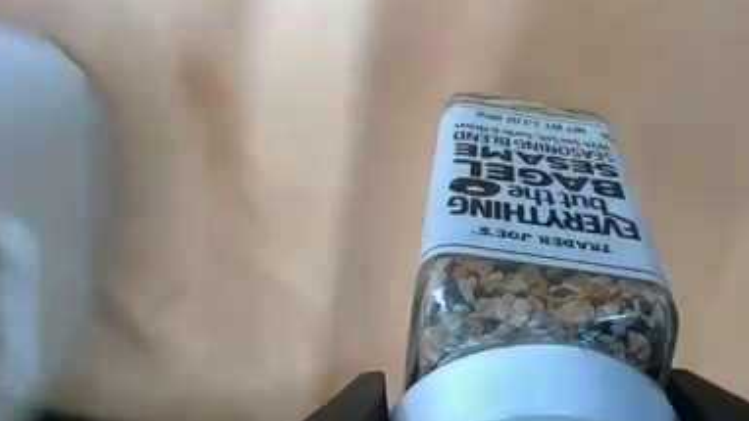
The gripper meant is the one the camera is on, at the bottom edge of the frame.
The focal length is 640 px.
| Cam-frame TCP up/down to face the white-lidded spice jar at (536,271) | up |
